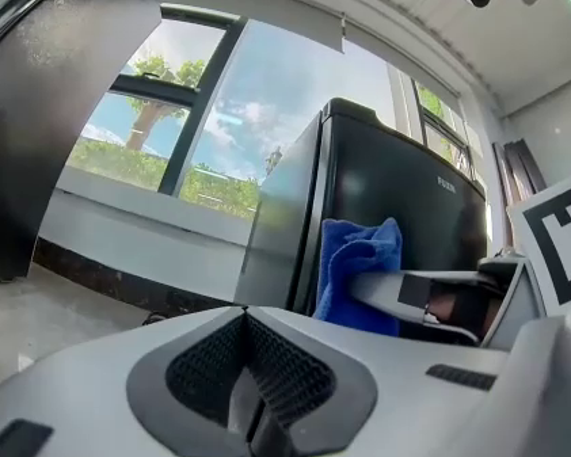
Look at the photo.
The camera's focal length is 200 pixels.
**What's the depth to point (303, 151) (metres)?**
approx. 0.324 m

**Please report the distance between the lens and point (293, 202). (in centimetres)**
approx. 30.7 cm

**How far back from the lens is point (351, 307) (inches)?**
approx. 6.7 in

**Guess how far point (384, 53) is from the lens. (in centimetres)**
approx. 154.5 cm

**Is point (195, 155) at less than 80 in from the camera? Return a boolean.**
true

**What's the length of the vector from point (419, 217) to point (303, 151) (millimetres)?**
approx. 200 mm

